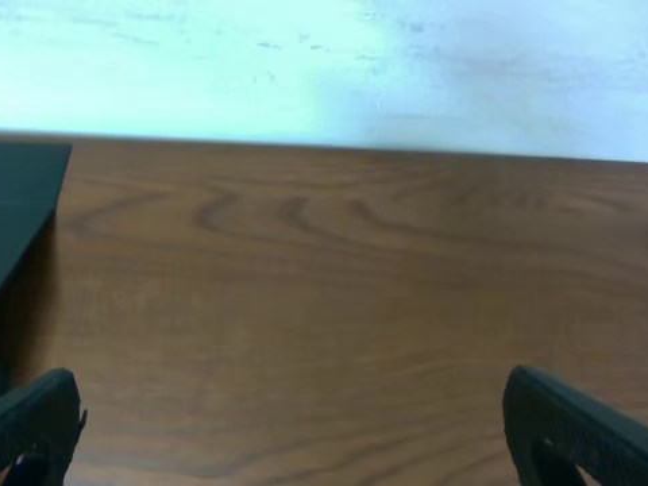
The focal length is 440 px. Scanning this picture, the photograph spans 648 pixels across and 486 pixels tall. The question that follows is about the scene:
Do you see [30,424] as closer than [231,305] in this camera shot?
Yes

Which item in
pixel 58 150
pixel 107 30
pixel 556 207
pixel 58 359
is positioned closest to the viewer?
pixel 107 30

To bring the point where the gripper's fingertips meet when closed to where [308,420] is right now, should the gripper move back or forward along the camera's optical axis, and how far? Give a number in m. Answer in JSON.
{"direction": "forward", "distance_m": 0.303}

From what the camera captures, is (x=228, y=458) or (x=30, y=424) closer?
(x=30, y=424)

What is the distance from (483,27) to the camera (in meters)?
0.363

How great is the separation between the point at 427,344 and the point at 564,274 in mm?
169

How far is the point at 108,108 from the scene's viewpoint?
1.483ft

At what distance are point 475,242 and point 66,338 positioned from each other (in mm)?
424

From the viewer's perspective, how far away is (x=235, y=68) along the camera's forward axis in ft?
1.327

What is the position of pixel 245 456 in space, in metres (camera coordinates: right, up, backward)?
(-0.070, -0.188, -0.380)

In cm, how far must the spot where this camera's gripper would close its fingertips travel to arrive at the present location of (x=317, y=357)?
33.2

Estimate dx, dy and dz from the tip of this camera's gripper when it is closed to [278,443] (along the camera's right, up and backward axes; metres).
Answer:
(-0.032, -0.144, -0.293)

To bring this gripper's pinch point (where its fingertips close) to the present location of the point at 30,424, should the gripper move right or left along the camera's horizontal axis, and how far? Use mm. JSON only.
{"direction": "left", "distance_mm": 46}

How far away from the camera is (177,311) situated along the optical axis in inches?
16.52

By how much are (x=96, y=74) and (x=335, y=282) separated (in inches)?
12.35

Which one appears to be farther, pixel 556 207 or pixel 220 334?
pixel 556 207

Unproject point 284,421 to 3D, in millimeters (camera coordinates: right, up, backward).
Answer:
(-36, -162, -394)

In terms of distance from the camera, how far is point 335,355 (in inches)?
16.56

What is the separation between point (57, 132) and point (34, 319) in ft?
0.723

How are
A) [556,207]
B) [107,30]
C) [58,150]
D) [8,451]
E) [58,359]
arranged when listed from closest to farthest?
1. [8,451]
2. [107,30]
3. [58,359]
4. [58,150]
5. [556,207]

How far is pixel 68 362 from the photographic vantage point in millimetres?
390

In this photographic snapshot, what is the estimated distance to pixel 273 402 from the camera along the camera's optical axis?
0.399m

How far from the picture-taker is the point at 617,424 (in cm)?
7.0

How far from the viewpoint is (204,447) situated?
379mm

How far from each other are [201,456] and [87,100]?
1.228 ft

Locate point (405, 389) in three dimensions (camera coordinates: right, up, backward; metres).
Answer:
(0.075, -0.136, -0.416)

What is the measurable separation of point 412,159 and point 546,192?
0.152 metres
